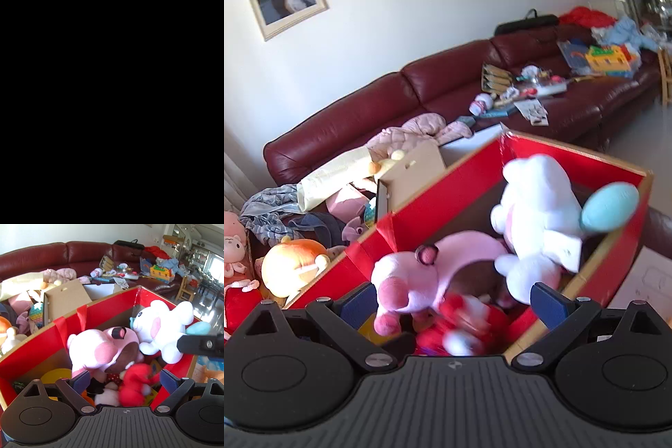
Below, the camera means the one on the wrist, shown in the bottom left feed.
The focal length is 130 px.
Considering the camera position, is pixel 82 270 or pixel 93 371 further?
pixel 82 270

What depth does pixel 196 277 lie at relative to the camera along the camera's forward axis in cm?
262.5

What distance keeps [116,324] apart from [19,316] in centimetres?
53.6

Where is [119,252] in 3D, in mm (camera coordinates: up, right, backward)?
(1245, 80, -1624)

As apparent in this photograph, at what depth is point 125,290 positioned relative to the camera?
0.40 meters

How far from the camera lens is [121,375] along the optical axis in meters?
0.33

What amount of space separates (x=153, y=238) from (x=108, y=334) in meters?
3.13

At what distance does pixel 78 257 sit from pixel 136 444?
62.59 inches

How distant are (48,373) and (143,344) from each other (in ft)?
0.85

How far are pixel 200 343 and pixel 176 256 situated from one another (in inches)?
145.08

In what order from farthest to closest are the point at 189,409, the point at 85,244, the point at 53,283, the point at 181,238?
1. the point at 181,238
2. the point at 85,244
3. the point at 53,283
4. the point at 189,409

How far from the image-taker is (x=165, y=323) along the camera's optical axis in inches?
11.15

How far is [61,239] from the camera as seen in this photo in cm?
112.9

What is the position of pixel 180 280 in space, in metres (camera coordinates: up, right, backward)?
(1.210, 1.431, -2.297)

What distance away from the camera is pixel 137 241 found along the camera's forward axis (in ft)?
6.51

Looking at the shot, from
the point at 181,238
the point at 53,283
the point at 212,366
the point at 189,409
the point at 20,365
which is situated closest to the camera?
the point at 189,409

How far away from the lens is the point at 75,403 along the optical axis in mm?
66

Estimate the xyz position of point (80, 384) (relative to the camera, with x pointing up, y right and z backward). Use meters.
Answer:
(-0.045, -0.030, -0.113)

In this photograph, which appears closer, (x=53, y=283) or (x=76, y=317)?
(x=76, y=317)

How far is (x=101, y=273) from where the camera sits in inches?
53.30

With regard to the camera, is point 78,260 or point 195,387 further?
point 78,260

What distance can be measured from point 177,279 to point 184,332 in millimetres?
2581

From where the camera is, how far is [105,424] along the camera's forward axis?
0.156 ft
